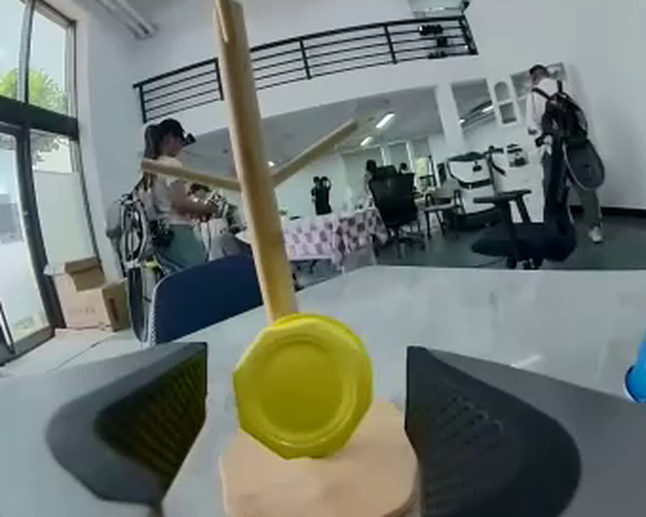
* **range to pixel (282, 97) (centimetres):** 412
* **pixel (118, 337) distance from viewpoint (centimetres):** 234
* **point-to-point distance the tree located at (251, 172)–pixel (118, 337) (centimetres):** 297
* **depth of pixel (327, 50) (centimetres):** 406
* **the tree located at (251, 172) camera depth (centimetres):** 16
